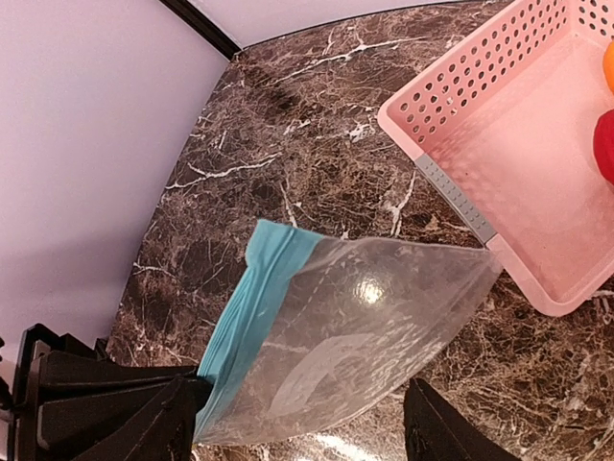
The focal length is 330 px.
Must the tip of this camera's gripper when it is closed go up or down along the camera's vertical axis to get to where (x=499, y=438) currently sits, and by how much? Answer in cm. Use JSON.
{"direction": "down", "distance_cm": 10.6}

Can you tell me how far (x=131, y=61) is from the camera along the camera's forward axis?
54.8 cm

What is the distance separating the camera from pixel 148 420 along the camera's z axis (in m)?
0.066

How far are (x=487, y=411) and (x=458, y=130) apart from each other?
257 millimetres

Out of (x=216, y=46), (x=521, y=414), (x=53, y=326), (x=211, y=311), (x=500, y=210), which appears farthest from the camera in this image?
(x=216, y=46)

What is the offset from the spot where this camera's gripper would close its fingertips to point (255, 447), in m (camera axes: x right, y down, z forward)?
(-0.046, 0.179, 0.205)

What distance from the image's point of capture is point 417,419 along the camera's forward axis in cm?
8.0

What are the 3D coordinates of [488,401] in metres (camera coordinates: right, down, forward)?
(0.147, 0.131, 0.201)

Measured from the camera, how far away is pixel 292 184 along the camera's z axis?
40.4cm

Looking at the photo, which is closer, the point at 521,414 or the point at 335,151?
the point at 521,414

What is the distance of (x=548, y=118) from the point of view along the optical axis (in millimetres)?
237

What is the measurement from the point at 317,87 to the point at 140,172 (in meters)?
0.393

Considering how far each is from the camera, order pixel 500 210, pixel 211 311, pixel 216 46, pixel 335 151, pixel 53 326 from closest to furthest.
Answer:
pixel 500 210, pixel 335 151, pixel 211 311, pixel 53 326, pixel 216 46

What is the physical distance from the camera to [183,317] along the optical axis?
437mm

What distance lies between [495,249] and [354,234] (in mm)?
169

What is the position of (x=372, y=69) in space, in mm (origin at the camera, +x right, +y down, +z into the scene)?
(100, -215, 395)

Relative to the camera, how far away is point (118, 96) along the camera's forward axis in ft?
1.785

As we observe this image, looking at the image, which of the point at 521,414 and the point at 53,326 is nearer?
the point at 521,414

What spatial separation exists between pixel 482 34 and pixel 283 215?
29.2cm

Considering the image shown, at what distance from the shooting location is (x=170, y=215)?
0.555 meters

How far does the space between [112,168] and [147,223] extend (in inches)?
5.38

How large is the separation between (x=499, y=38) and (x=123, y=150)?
0.633m

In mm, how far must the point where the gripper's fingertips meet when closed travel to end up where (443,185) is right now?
165

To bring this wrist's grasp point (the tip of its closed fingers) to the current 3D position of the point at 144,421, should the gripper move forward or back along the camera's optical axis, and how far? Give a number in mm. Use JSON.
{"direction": "back", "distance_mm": 28}

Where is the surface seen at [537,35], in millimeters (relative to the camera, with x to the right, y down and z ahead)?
(247, -202, 234)

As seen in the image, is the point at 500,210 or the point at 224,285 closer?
the point at 500,210

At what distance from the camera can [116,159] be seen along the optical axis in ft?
1.855
